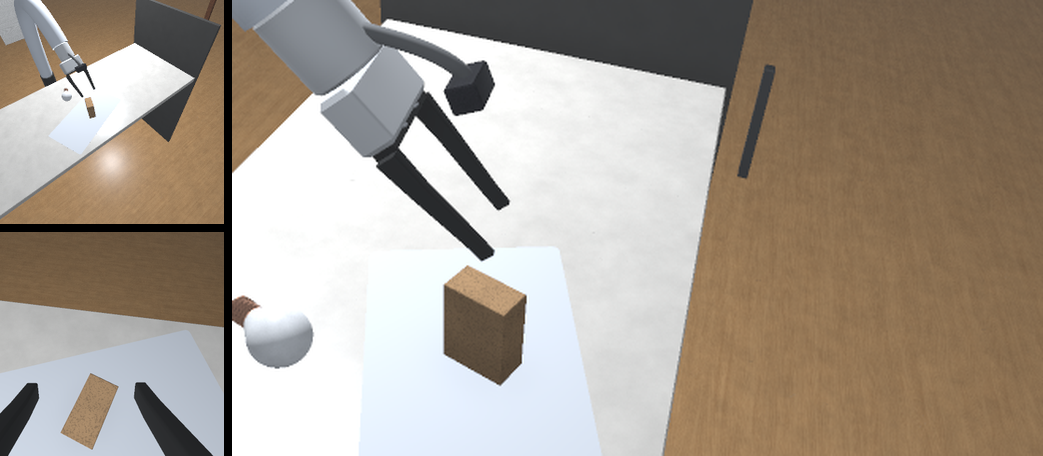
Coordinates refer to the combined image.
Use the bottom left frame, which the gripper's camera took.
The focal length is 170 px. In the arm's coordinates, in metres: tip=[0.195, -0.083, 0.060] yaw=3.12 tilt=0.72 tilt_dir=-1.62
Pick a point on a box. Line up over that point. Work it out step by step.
Box: at (89, 411)
Going straight down, the gripper lands at: (85, 401)
Error right in the picture ≈ 0.005 m
Error up in the picture ≈ -0.010 m
Picture right, in the arm's axes = (cos(yaw), sin(yaw)) = (cos(3.12), sin(3.12)) = (-1.000, 0.022)
Picture up, in the arm's axes = (-sin(yaw), cos(yaw)) = (-0.022, -1.000)
Move = error right · picture right + error up · picture up = 0.005 · (-1.000, 0.022) + (-0.010) · (-0.022, -1.000) = (-0.005, 0.010) m
Target = tip + move = (0.195, -0.083) + (-0.005, 0.010) = (0.190, -0.073) m
Distance to move = √((-0.005)² + 0.010²) = 0.011 m
Lined up to begin with (within 0.02 m)? 0.011 < 0.02, so yes
